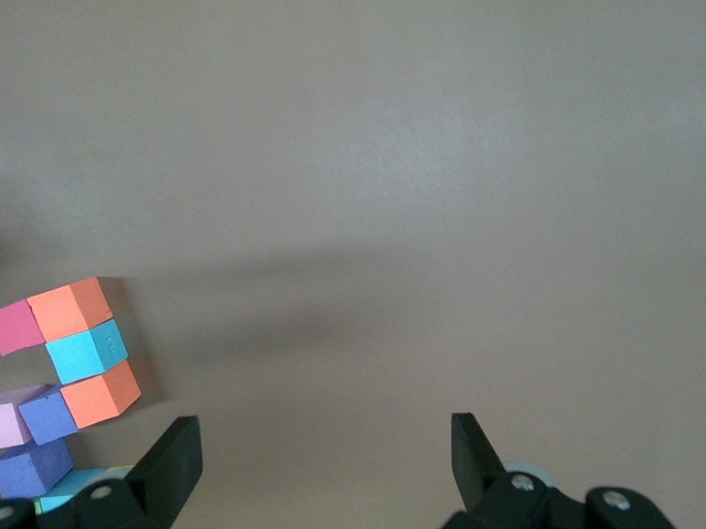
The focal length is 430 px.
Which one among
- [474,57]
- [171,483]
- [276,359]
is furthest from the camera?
[276,359]

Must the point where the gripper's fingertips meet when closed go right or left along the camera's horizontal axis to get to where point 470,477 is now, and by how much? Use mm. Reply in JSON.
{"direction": "right", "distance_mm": 45}

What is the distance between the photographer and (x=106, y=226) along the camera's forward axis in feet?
1.897

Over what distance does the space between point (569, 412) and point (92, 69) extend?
810 mm

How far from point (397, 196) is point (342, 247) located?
10.1 centimetres

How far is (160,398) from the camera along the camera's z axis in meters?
0.616

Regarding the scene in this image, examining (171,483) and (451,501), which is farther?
(451,501)

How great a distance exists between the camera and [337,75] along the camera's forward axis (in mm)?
550

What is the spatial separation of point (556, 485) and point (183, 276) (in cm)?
63.0

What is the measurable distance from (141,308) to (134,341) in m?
0.051

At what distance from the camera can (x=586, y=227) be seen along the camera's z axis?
1.904 feet

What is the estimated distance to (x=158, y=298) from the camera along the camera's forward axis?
0.594 meters

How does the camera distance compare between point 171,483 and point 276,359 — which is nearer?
point 171,483

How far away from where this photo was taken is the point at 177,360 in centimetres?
60.8

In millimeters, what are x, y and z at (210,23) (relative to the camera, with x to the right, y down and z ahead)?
(-186, -310, 540)

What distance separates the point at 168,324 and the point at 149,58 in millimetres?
354

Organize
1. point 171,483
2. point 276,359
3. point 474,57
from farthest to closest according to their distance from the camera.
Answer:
point 276,359 → point 474,57 → point 171,483

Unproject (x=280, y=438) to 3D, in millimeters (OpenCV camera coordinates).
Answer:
(-110, 253, 626)

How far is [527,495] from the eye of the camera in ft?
0.330

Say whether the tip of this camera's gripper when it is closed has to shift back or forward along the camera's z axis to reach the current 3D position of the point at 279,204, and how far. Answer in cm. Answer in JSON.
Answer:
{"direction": "forward", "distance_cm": 41.1}

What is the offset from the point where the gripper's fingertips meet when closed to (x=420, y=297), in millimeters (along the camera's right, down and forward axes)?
(101, -17, 430)

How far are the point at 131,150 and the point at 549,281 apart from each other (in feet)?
1.952

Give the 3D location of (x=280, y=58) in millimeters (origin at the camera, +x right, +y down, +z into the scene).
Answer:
(-96, -267, 547)

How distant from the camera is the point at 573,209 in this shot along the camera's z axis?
0.577 m

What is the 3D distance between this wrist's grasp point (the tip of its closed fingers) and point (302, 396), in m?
0.474

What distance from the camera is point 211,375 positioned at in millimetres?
611
